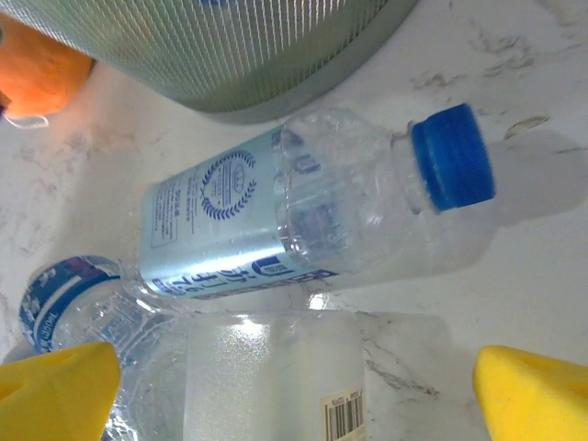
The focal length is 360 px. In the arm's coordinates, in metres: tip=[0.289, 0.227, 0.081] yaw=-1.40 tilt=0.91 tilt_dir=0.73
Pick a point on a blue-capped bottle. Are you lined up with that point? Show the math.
Blue-capped bottle: pixel (319, 197)
Spot straight below the gripper: (390, 354)
Offset right in the picture ≈ -0.001 m
Offset up in the picture ≈ 0.051 m
Picture right, in the arm's axes = (cos(yaw), sin(yaw)) = (cos(-1.40), sin(-1.40)) = (0.170, -0.985)
Picture up, in the arm's axes = (-sin(yaw), cos(yaw)) = (0.985, 0.170)
Move = offset right × picture right + offset up × picture up = -0.001 × (0.170, -0.985) + 0.051 × (0.985, 0.170) = (0.050, 0.010) m
New position = tip + move = (0.289, 0.227) + (0.050, 0.010) = (0.339, 0.237) m
Length of the move = √(0.050² + 0.010²) = 0.051 m
Lined up (within 0.02 m)? 0.051 ≥ 0.02, so no
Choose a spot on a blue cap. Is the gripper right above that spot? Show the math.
Blue cap: pixel (450, 147)
Spot straight below the gripper: (390, 354)
Offset right in the picture ≈ 0.041 m
Offset up in the picture ≈ 0.059 m
Picture right, in the arm's axes = (cos(yaw), sin(yaw)) = (cos(-1.40), sin(-1.40)) = (0.170, -0.985)
Picture up, in the arm's axes = (-sin(yaw), cos(yaw)) = (0.985, 0.170)
Move = offset right × picture right + offset up × picture up = 0.041 × (0.170, -0.985) + 0.059 × (0.985, 0.170) = (0.065, -0.030) m
New position = tip + move = (0.289, 0.227) + (0.065, -0.030) = (0.354, 0.197) m
Length of the move = √(0.065² + (-0.030)²) = 0.072 m
Lined up (within 0.02 m)? 0.072 ≥ 0.02, so no
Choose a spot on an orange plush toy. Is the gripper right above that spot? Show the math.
Orange plush toy: pixel (43, 73)
Spot straight below the gripper: (390, 354)
Offset right in the picture ≈ -0.277 m
Offset up in the picture ≈ 0.229 m
Picture right, in the arm's axes = (cos(yaw), sin(yaw)) = (cos(-1.40), sin(-1.40)) = (0.170, -0.985)
Picture up, in the arm's axes = (-sin(yaw), cos(yaw)) = (0.985, 0.170)
Move = offset right × picture right + offset up × picture up = -0.277 × (0.170, -0.985) + 0.229 × (0.985, 0.170) = (0.178, 0.312) m
New position = tip + move = (0.289, 0.227) + (0.178, 0.312) = (0.467, 0.539) m
Length of the move = √(0.178² + 0.312²) = 0.359 m
Lined up (within 0.02 m)? 0.359 ≥ 0.02, so no
